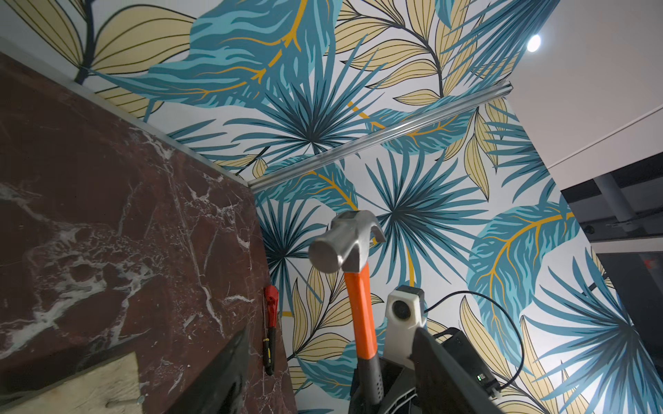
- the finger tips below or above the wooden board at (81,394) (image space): Above
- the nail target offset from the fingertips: Left: 8.7 in, down: 8.6 in, forward: 3.2 in
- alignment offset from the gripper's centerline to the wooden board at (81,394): Left: 9.5 in, down: 6.5 in
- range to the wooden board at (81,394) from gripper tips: 11.7 in
